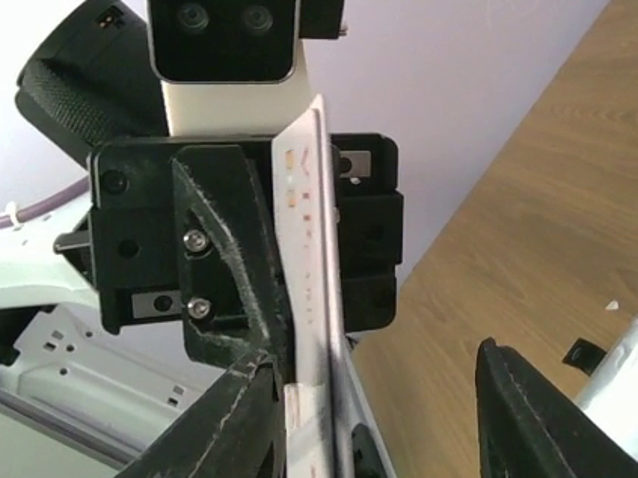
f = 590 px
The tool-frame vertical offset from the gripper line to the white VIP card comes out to 2.1 cm up.
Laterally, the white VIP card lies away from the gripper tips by 1.5 cm to the left.
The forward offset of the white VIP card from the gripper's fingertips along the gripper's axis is 3.0 cm.
